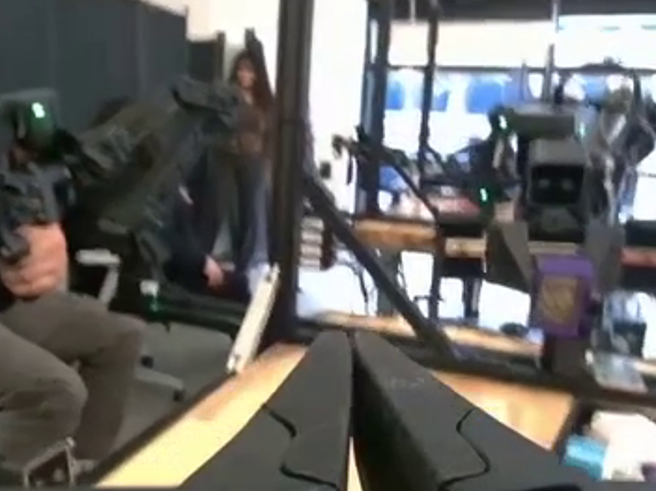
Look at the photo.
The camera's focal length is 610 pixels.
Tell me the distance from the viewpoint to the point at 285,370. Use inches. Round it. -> 29 inches.
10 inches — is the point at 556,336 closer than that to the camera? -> No.
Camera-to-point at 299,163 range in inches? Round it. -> 30 inches.
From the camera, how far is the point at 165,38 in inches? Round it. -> 137 inches.
